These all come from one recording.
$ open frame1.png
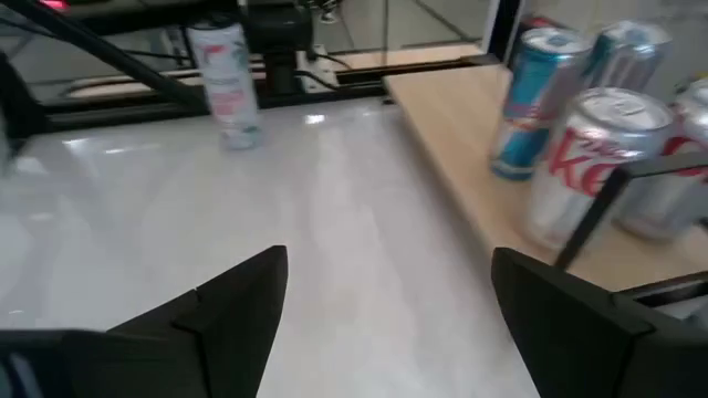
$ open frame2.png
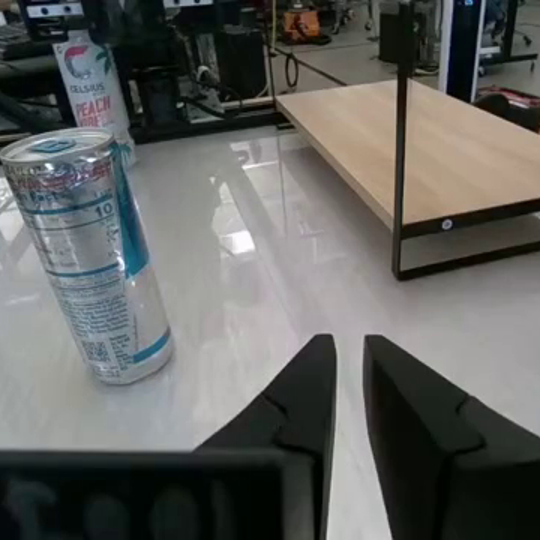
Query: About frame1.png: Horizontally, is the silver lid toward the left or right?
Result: right
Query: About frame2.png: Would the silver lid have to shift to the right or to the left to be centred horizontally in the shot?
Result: right
